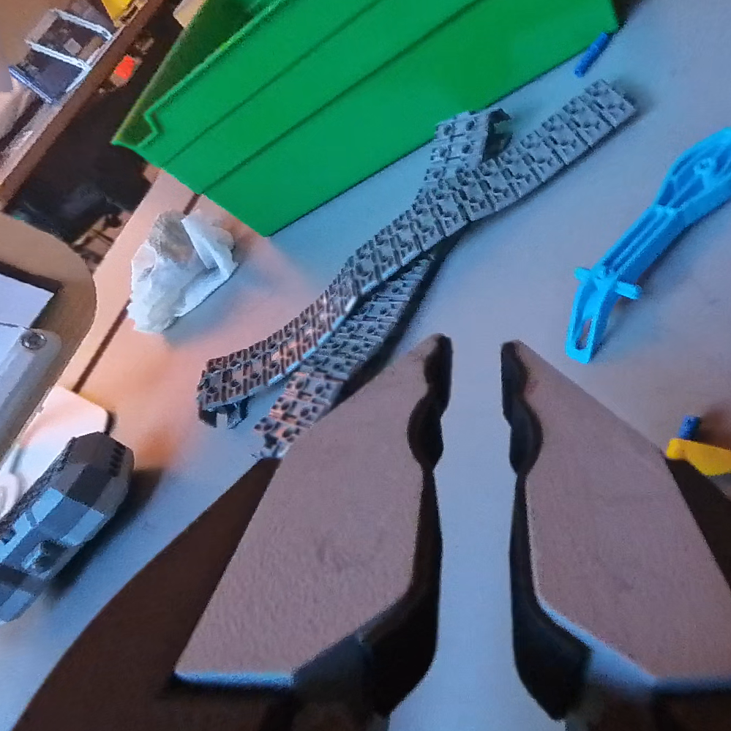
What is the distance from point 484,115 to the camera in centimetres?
29.1

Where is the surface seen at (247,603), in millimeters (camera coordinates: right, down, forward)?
(-14, 29, 74)

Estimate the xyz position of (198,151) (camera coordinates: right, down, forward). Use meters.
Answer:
(-0.093, -0.125, 0.387)

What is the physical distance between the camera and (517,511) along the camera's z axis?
8.2cm

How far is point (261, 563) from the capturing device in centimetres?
8.0

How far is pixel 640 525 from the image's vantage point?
0.075 m

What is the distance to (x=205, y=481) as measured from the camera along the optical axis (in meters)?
0.321

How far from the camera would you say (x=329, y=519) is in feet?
0.278

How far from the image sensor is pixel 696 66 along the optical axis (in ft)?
0.765

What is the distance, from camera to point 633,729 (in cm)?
5.2

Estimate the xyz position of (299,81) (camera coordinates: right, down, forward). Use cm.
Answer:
(-3.0, -14.9, 33.7)

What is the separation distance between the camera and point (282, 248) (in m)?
0.418
